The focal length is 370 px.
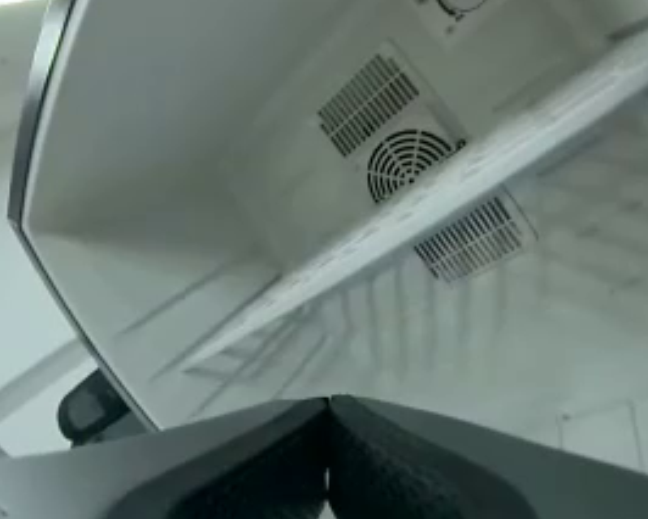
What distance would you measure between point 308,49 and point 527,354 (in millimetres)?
337

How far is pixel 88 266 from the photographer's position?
259mm

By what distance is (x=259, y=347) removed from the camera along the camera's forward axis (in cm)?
33.4

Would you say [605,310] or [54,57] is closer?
[54,57]

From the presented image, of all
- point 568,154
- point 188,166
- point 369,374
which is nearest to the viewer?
point 568,154

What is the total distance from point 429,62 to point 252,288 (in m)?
0.26

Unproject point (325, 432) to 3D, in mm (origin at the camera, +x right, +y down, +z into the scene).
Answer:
(0, 50, 103)

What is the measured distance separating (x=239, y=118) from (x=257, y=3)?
13.9 cm

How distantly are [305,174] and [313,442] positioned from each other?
278mm

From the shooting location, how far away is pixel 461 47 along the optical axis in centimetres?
23.3

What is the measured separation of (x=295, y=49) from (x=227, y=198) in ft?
0.57

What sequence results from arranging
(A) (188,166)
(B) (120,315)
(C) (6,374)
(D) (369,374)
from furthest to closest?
(C) (6,374), (D) (369,374), (A) (188,166), (B) (120,315)

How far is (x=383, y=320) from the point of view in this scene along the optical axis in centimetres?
37.6

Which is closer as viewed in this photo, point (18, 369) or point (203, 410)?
point (203, 410)

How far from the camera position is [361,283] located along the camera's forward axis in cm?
36.9

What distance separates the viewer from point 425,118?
0.885ft

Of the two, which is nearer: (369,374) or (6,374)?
(369,374)

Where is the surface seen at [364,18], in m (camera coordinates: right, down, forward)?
(0.031, -0.189, 0.253)

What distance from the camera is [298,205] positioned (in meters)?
0.36

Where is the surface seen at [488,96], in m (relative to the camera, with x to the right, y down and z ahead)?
(0.121, -0.118, 0.240)

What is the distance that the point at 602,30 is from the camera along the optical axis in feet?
0.56

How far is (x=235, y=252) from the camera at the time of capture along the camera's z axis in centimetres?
36.1

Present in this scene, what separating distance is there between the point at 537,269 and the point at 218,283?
279mm
